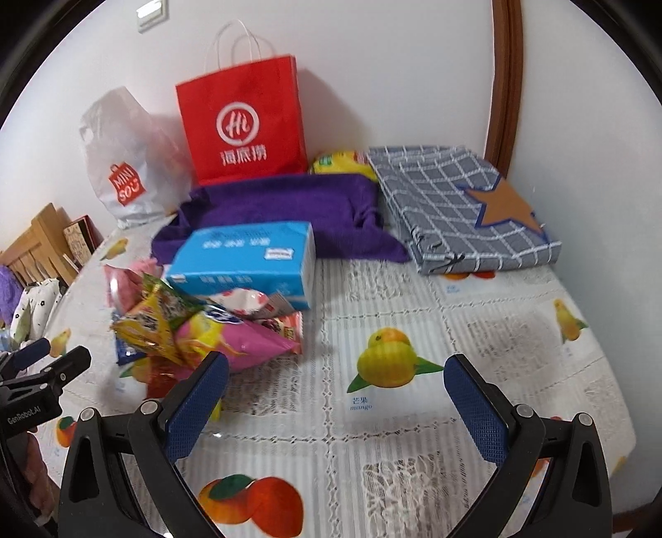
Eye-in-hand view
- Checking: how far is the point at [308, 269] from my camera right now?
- Roughly 26.2 cm from the viewpoint.
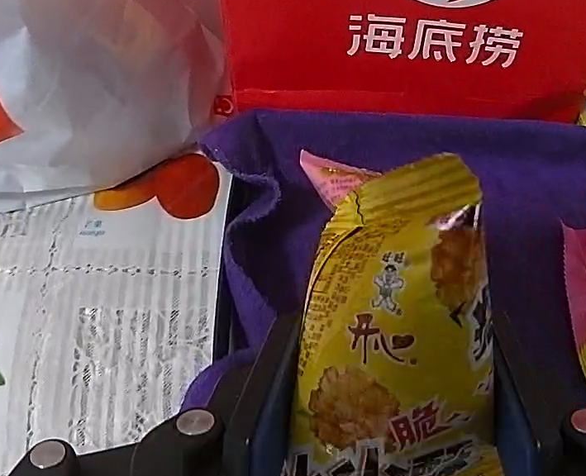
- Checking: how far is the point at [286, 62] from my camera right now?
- Roughly 26.8 cm from the viewpoint.
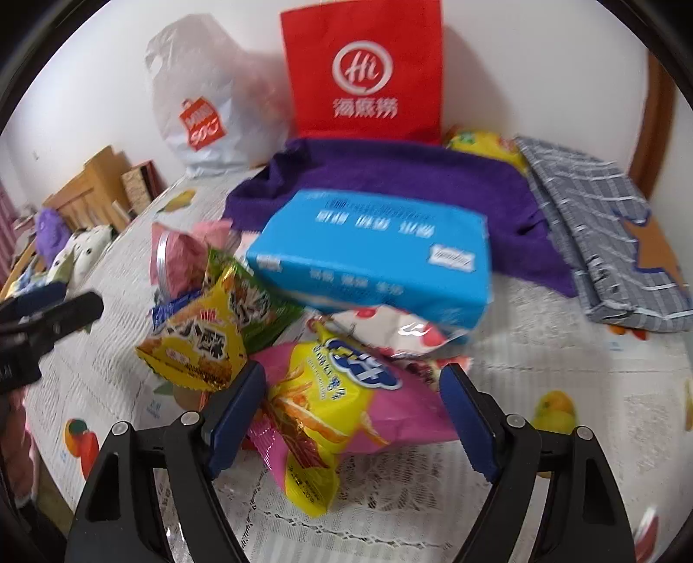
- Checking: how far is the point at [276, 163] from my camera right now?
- Roughly 31.6 cm from the viewpoint.
